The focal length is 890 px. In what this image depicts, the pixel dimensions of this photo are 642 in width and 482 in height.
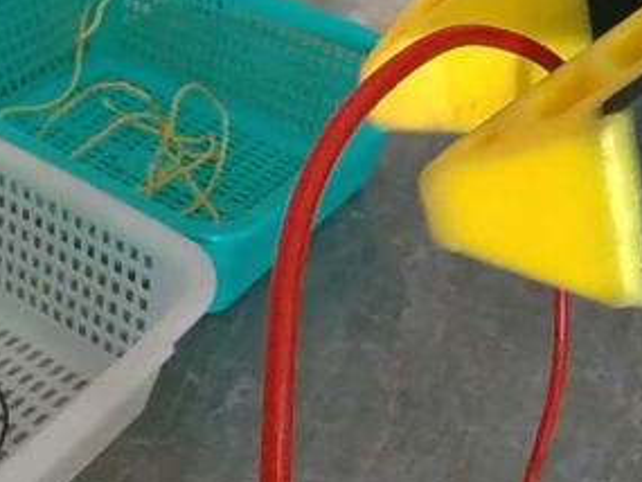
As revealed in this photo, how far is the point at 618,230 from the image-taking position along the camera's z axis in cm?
13.6

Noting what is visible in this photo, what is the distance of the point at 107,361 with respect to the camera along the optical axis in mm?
517

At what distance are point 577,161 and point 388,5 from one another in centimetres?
72.8

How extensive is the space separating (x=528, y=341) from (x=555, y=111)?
45.4 cm

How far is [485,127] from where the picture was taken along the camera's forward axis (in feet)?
0.49

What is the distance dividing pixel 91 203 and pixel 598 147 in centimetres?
39.1

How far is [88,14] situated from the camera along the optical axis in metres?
0.76

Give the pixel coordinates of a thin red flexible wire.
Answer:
(284, 311)

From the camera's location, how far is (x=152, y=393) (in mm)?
521

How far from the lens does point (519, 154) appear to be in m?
0.14

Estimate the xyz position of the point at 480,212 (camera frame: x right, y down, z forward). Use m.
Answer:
(0.026, -0.005, 0.149)

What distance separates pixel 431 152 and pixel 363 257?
14.7 centimetres

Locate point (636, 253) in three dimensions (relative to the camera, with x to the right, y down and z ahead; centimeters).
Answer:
(4.8, 0.2, 13.8)

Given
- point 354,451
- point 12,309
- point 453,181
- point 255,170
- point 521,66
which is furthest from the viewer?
point 255,170

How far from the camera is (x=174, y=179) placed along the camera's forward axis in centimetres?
66.5

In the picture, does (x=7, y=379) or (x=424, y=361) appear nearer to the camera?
(x=7, y=379)

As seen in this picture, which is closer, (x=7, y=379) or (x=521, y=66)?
(x=521, y=66)

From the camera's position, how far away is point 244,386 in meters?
0.53
